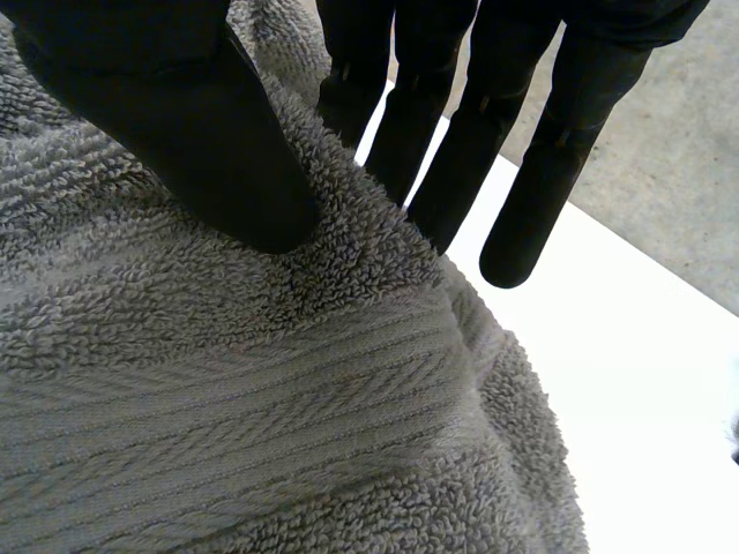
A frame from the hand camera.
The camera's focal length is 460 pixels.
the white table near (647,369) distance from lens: 30.4 centimetres
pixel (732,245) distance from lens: 56.7 centimetres
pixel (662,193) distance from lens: 59.0 centimetres
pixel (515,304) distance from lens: 28.8 centimetres
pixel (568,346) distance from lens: 27.7 centimetres
